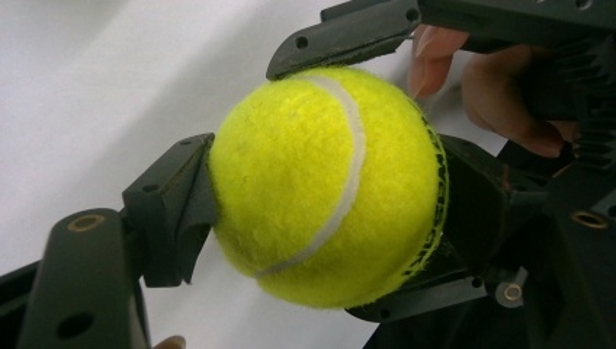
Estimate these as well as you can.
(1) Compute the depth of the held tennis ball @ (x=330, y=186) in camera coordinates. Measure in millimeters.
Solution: 72
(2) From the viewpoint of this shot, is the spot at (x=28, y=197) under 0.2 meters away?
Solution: Yes
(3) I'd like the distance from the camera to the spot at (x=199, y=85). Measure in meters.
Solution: 0.149
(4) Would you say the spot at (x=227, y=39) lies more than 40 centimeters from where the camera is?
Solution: No
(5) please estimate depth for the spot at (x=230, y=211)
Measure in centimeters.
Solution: 8.2
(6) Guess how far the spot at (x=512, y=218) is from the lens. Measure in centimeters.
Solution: 7.3
